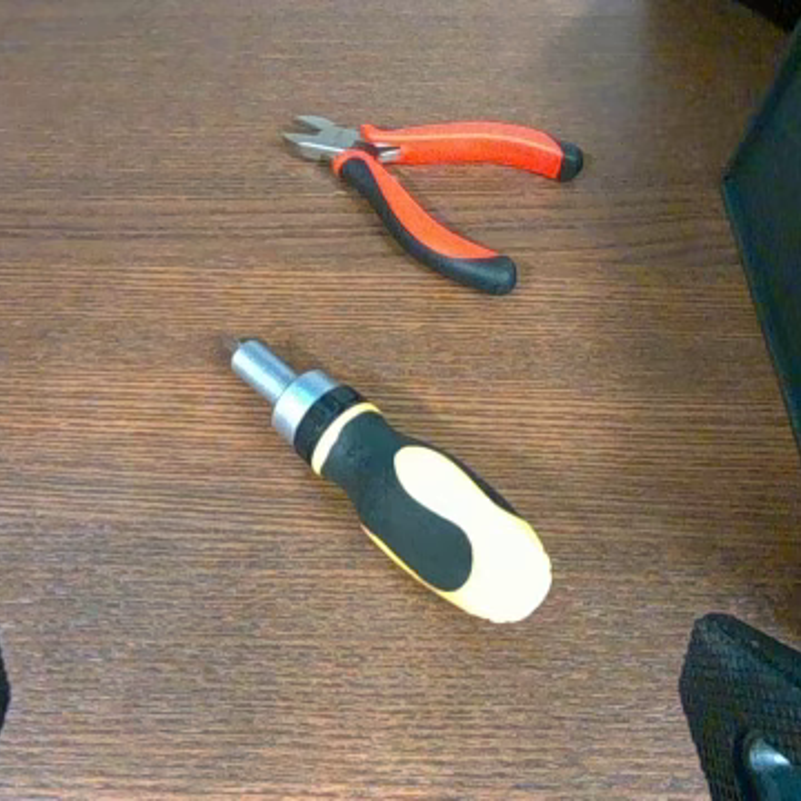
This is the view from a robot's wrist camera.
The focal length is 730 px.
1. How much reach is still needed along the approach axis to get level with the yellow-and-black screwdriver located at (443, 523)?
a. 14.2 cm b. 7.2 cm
b
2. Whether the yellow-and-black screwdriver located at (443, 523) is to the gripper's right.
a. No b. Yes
b
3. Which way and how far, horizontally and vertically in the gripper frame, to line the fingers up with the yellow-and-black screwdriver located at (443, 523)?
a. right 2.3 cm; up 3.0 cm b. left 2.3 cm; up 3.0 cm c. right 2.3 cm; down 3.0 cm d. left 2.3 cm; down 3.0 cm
c
